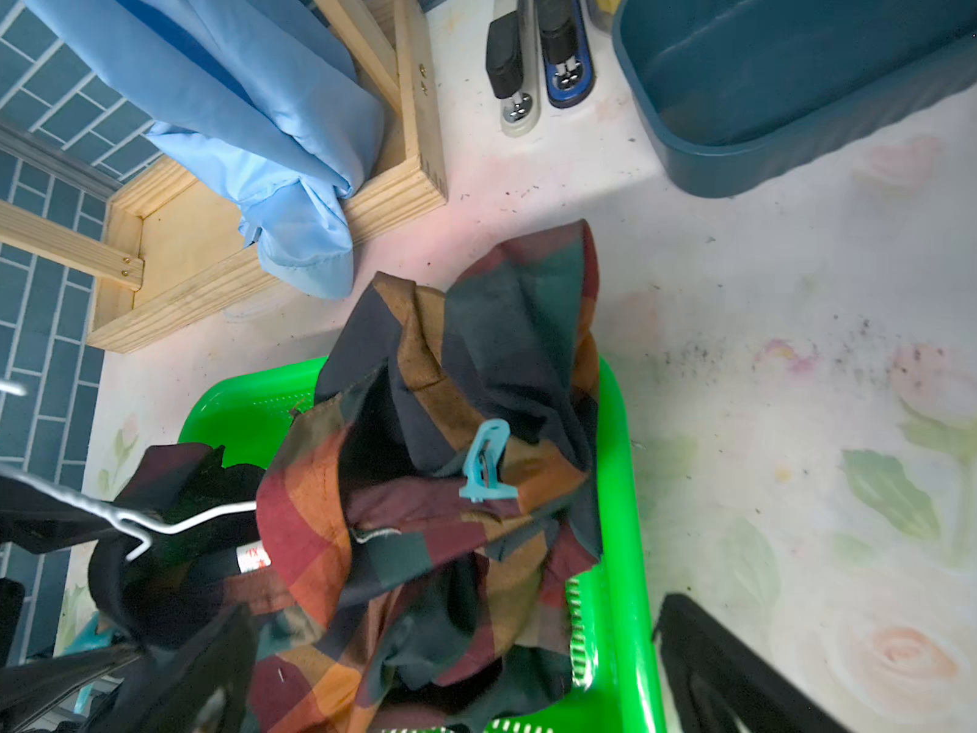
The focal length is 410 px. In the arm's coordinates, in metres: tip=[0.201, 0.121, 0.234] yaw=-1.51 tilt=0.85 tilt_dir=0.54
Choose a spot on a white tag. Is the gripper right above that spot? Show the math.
White tag: at (253, 561)
Spot straight below the gripper: (580, 551)
Offset right in the picture ≈ -0.142 m
Offset up in the picture ≈ -0.004 m
Picture right, in the arm's axes = (cos(yaw), sin(yaw)) = (cos(-1.51), sin(-1.51)) = (0.061, -0.998)
Picture up, in the arm's axes = (-sin(yaw), cos(yaw)) = (0.998, 0.061)
Move = offset right × picture right + offset up × picture up = -0.142 × (0.061, -0.998) + (-0.004) × (0.998, 0.061) = (-0.013, 0.141) m
Target = tip + move = (0.201, 0.121) + (-0.013, 0.141) = (0.188, 0.262) m
Distance to move = √((-0.013)² + 0.141²) = 0.142 m
Lined up (within 0.02 m)? 0.142 ≥ 0.02, so no
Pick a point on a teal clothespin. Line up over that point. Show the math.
Teal clothespin: at (481, 466)
Spot straight below the gripper: (580, 551)
Offset right in the picture ≈ -0.023 m
Offset up in the picture ≈ 0.036 m
Picture right, in the arm's axes = (cos(yaw), sin(yaw)) = (cos(-1.51), sin(-1.51)) = (0.061, -0.998)
Picture up, in the arm's axes = (-sin(yaw), cos(yaw)) = (0.998, 0.061)
Move = offset right × picture right + offset up × picture up = -0.023 × (0.061, -0.998) + 0.036 × (0.998, 0.061) = (0.035, 0.025) m
Target = tip + move = (0.201, 0.121) + (0.035, 0.025) = (0.236, 0.146) m
Distance to move = √(0.035² + 0.025²) = 0.043 m
Lined up to begin with (within 0.02 m)? 0.043 ≥ 0.02, so no
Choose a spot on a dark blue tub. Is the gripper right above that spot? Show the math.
Dark blue tub: at (762, 82)
Spot straight below the gripper: (580, 551)
Offset right in the picture ≈ 0.136 m
Offset up in the picture ≈ 0.298 m
Picture right, in the arm's axes = (cos(yaw), sin(yaw)) = (cos(-1.51), sin(-1.51)) = (0.061, -0.998)
Picture up, in the arm's axes = (-sin(yaw), cos(yaw)) = (0.998, 0.061)
Move = offset right × picture right + offset up × picture up = 0.136 × (0.061, -0.998) + 0.298 × (0.998, 0.061) = (0.306, -0.118) m
Target = tip + move = (0.201, 0.121) + (0.306, -0.118) = (0.507, 0.003) m
Distance to move = √(0.306² + (-0.118)²) = 0.328 m
Lined up (within 0.02 m)? 0.328 ≥ 0.02, so no
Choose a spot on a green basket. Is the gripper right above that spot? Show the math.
Green basket: at (241, 416)
Spot straight below the gripper: (580, 551)
Offset right in the picture ≈ -0.292 m
Offset up in the picture ≈ 0.092 m
Picture right, in the arm's axes = (cos(yaw), sin(yaw)) = (cos(-1.51), sin(-1.51)) = (0.061, -0.998)
Picture up, in the arm's axes = (-sin(yaw), cos(yaw)) = (0.998, 0.061)
Move = offset right × picture right + offset up × picture up = -0.292 × (0.061, -0.998) + 0.092 × (0.998, 0.061) = (0.074, 0.297) m
Target = tip + move = (0.201, 0.121) + (0.074, 0.297) = (0.275, 0.418) m
Distance to move = √(0.074² + 0.297²) = 0.306 m
Lined up (within 0.02 m)? 0.306 ≥ 0.02, so no
